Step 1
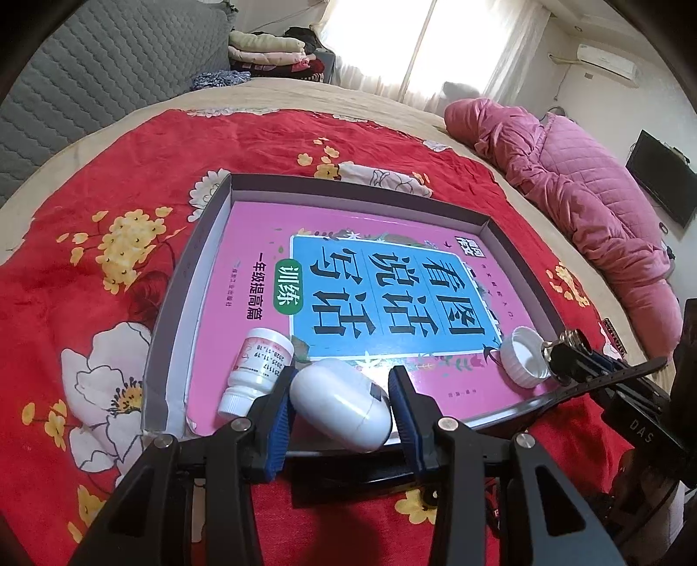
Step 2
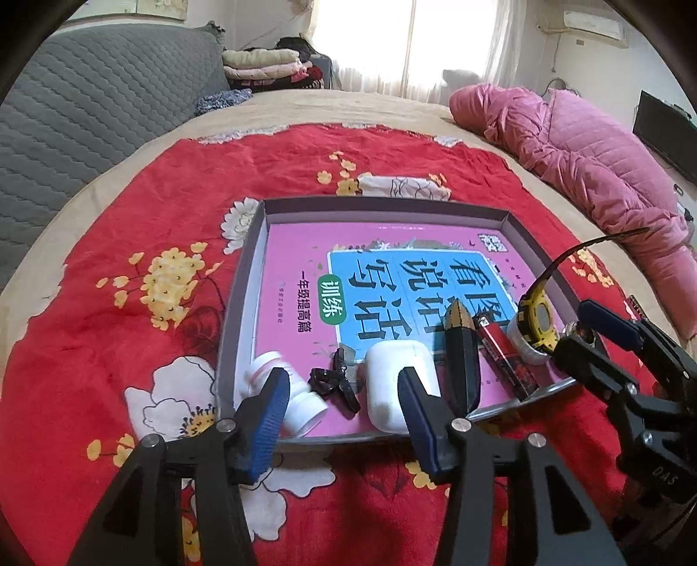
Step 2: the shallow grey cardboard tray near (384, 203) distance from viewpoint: 27cm
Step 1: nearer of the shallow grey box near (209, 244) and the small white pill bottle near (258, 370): the small white pill bottle
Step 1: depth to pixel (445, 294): 21cm
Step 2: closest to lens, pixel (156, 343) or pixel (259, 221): pixel (156, 343)
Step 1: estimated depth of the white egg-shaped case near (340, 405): 9cm
